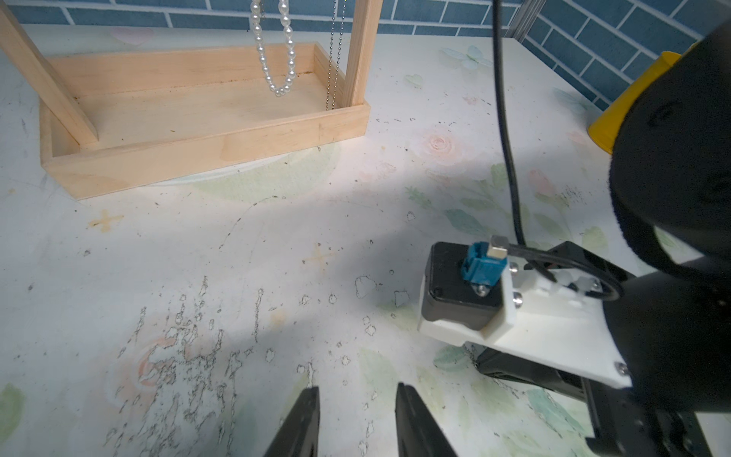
If you measured straight from the surface at (557, 189) to the surface at (527, 130) with a ruler, what would you get (inches)?
Answer: 4.8
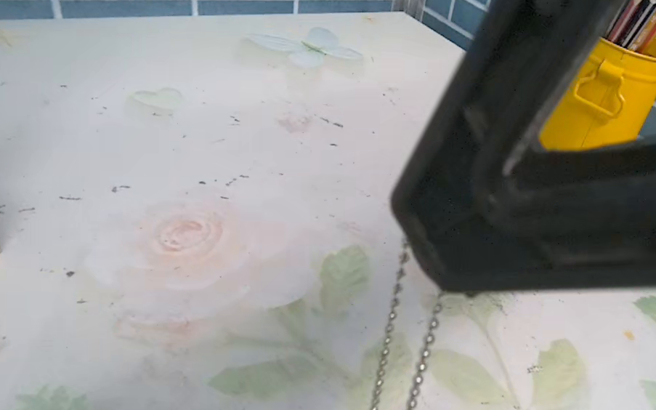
If you measured straight from the surface at (627, 121) to the surface at (24, 304) with a ruler, what would you get (inches)?
Answer: 16.3
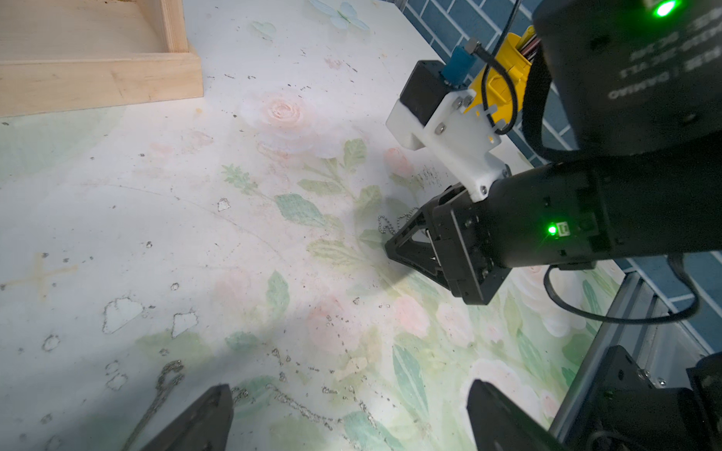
If you measured straight from the surface at (350, 357) to the surface at (635, 203) with a ruler, what would you get (inches)?
Answer: 7.1
